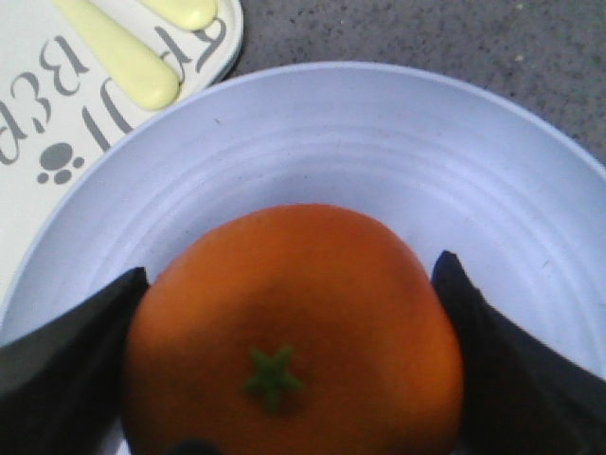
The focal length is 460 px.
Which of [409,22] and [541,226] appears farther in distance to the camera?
[409,22]

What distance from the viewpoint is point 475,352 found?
0.298 feet

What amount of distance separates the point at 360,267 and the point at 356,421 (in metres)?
0.03

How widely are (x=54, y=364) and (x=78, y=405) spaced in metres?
0.01

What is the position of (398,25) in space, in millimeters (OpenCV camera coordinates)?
(42, -80, 206)

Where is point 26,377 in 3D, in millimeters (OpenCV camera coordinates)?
(-39, 24, 67)

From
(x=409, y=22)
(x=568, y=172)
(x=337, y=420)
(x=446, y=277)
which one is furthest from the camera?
(x=409, y=22)

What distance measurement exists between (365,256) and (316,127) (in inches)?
3.95

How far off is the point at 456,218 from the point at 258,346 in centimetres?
11.9

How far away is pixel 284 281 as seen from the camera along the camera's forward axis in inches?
3.27

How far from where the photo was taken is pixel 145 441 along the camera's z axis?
0.08 m

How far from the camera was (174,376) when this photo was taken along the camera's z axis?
0.260 ft

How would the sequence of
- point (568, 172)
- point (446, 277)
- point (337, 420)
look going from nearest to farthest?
1. point (337, 420)
2. point (446, 277)
3. point (568, 172)

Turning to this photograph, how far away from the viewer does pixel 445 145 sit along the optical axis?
0.17 meters

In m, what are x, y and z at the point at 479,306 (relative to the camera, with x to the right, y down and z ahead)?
(0.035, 0.020, 0.093)

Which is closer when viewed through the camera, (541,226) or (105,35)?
(541,226)

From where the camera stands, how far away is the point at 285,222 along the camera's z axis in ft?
0.31

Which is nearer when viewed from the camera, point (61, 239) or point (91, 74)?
point (61, 239)

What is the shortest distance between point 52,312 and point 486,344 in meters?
0.15

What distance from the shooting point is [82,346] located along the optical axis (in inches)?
3.15

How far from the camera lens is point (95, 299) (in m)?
0.09

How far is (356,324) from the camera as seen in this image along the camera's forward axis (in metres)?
0.08

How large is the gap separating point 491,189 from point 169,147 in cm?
11.9
